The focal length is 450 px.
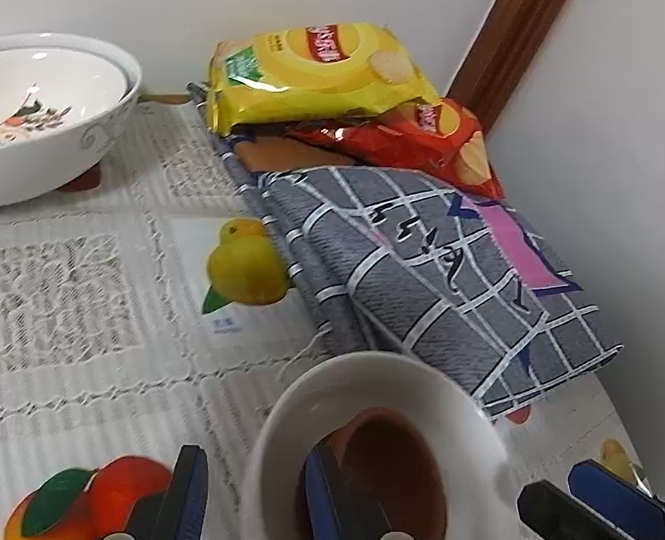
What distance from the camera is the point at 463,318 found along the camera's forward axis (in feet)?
0.710

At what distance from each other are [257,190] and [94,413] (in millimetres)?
187

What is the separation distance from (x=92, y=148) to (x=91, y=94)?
3.81 inches

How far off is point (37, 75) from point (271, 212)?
0.741ft

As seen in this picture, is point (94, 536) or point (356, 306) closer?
point (94, 536)

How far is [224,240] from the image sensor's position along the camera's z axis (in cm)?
26.6

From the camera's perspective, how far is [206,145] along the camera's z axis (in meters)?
0.342

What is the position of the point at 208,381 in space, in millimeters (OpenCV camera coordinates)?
(-59, 53, 205)

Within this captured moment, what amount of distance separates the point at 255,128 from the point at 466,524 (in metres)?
0.328

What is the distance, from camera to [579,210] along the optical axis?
1.615ft

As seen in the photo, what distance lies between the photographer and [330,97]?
1.085 feet

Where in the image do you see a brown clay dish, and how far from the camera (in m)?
(398, 482), 0.169 m

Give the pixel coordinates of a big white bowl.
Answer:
[1, 161]

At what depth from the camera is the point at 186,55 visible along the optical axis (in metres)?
0.376

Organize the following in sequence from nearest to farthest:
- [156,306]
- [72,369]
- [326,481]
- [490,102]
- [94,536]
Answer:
[326,481]
[94,536]
[72,369]
[156,306]
[490,102]

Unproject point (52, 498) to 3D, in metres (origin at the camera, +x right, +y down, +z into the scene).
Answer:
(-0.112, 0.090, 0.137)

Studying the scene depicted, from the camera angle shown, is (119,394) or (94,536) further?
(119,394)

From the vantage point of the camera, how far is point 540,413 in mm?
293

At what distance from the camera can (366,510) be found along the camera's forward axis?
85 millimetres
